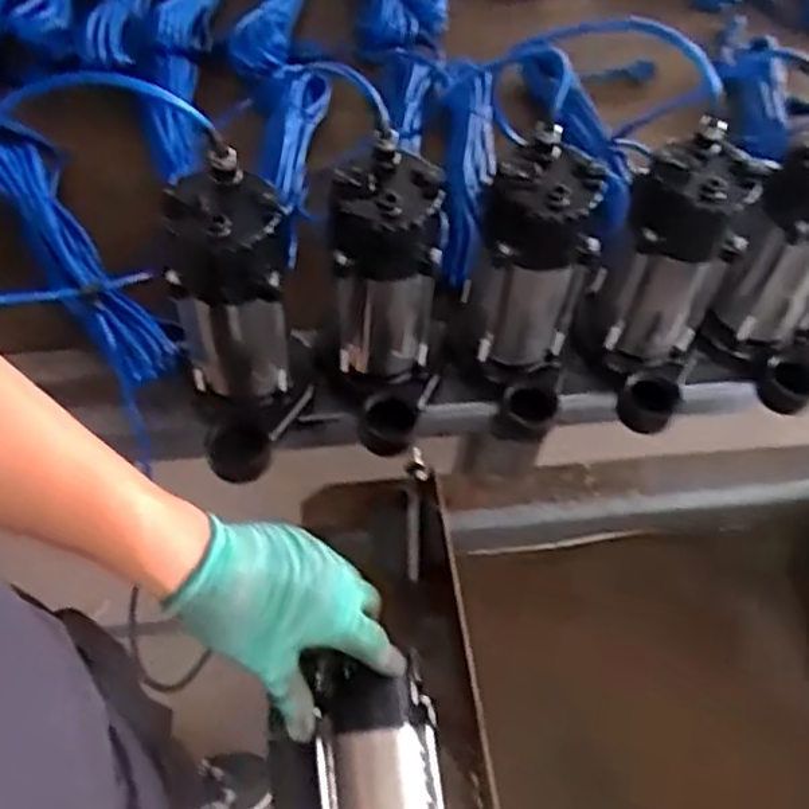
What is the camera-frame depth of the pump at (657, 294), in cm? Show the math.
Edge pixels: (731, 145), (618, 417)
Real span across the view ≈ 26.9 cm
Span in the image = √((731 - 618)² + (417 - 145)²) = 295 px
Focal length ≈ 840 px
Distance from the camera = focal length × real span / span in the image = 840 × 26.9 / 295 = 76.6 cm
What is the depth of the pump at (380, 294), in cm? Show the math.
Edge pixels: (390, 132), (373, 453)
Real span across the view ≈ 27.4 cm
Span in the image = √((390 - 373)² + (453 - 132)²) = 321 px
Distance from the camera = focal length × real span / span in the image = 840 × 27.4 / 321 = 71.7 cm
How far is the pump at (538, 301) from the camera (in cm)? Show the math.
Edge pixels: (554, 123), (509, 437)
Real span across the view ≈ 29.1 cm
Span in the image = √((554 - 509)² + (437 - 123)²) = 317 px
Distance from the camera = focal length × real span / span in the image = 840 × 29.1 / 317 = 77.1 cm
